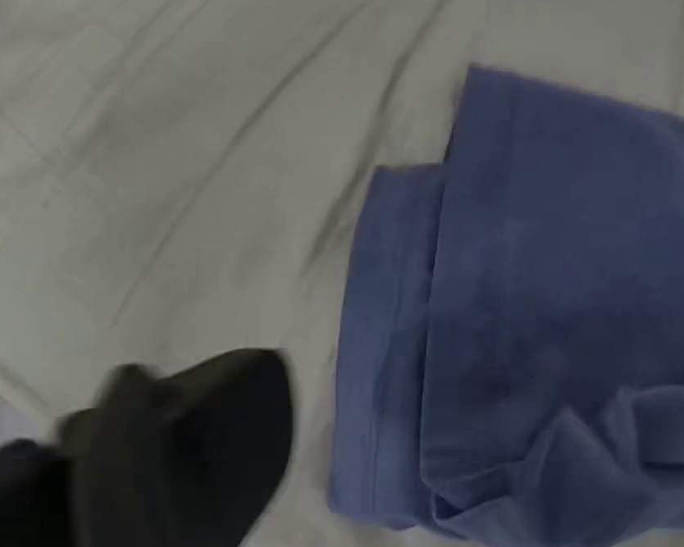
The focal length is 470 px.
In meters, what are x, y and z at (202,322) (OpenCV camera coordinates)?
(-0.051, 0.019, 0.171)

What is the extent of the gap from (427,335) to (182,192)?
0.350ft

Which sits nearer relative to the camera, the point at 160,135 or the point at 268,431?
the point at 268,431

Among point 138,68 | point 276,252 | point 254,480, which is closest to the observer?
point 254,480

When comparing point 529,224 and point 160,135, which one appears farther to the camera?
point 160,135

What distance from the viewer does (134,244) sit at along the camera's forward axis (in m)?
0.181

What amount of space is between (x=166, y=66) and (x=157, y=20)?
0.104 ft

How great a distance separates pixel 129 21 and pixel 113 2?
0.078 feet

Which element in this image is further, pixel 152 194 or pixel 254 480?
pixel 152 194

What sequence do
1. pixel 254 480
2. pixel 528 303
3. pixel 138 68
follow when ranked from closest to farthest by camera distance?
1. pixel 254 480
2. pixel 528 303
3. pixel 138 68

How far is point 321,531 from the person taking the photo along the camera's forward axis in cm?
15.4

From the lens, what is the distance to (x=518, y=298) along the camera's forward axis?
0.149 metres

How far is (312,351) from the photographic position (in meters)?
0.163

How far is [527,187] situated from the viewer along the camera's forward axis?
0.502ft

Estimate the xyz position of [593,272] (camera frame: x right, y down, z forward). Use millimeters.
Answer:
(85, 3, 145)

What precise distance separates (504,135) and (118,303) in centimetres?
16.3

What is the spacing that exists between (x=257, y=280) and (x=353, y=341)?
40 millimetres

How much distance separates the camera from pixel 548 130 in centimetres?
15.5

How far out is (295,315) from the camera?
0.545 feet

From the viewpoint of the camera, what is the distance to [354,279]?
164 mm

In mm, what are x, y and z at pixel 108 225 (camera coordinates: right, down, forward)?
(-98, -14, 184)

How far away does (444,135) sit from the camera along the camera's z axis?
0.550ft
